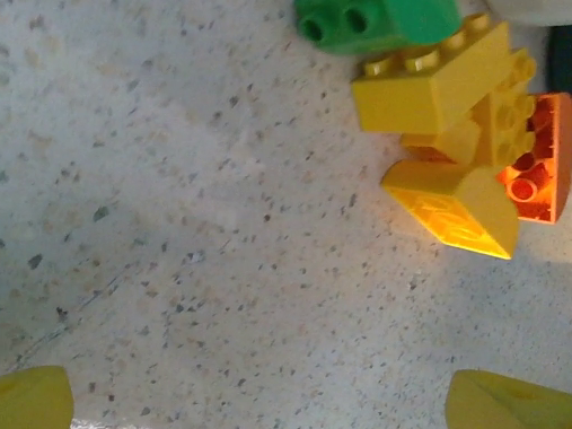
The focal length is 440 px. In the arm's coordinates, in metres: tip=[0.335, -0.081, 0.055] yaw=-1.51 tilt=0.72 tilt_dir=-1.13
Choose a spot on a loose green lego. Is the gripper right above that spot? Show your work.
Loose green lego: pixel (381, 5)
Where the gripper would land: (162, 322)
Gap right in the picture ≈ 0.049 m
Gap up in the picture ≈ 0.085 m
Picture right, in the arm's axes = (cos(yaw), sin(yaw)) = (cos(-1.51), sin(-1.51)) = (0.061, -0.998)
Picture up, in the arm's axes = (-sin(yaw), cos(yaw)) = (0.998, 0.061)
Move = gap right · picture right + gap up · picture up = 0.049 · (0.061, -0.998) + 0.085 · (0.998, 0.061) = (0.088, -0.044) m
Target = tip + move = (0.335, -0.081) + (0.088, -0.044) = (0.423, -0.125) m
Length of the move = √(0.088² + (-0.044)²) = 0.098 m
Lined up (within 0.02 m)? 0.098 ≥ 0.02, so no
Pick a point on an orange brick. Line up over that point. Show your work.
Orange brick: pixel (543, 163)
Where the gripper would land: (162, 322)
Gap right in the picture ≈ 0.182 m
Gap up in the picture ≈ 0.039 m
Picture right, in the arm's axes = (cos(yaw), sin(yaw)) = (cos(-1.51), sin(-1.51)) = (0.061, -0.998)
Picture up, in the arm's axes = (-sin(yaw), cos(yaw)) = (0.998, 0.061)
Move = gap right · picture right + gap up · picture up = 0.182 · (0.061, -0.998) + 0.039 · (0.998, 0.061) = (0.050, -0.179) m
Target = tip + move = (0.335, -0.081) + (0.050, -0.179) = (0.385, -0.260) m
Length of the move = √(0.050² + (-0.179)²) = 0.186 m
Lined up before the move (within 0.02 m)? 0.186 ≥ 0.02, so no
